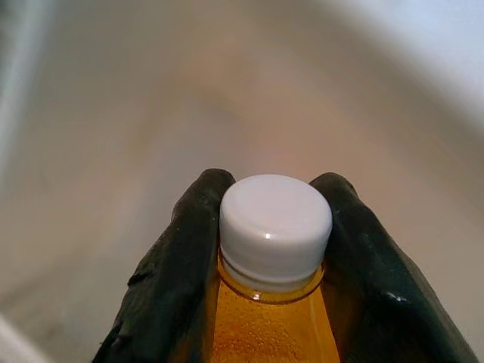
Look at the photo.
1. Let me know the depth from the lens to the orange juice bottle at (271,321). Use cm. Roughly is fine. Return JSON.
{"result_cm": 7}
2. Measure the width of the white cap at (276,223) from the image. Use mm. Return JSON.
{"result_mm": 25}
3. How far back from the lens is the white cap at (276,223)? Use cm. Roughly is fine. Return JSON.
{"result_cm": 7}
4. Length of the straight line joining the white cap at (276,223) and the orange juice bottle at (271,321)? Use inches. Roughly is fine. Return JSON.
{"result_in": 1}
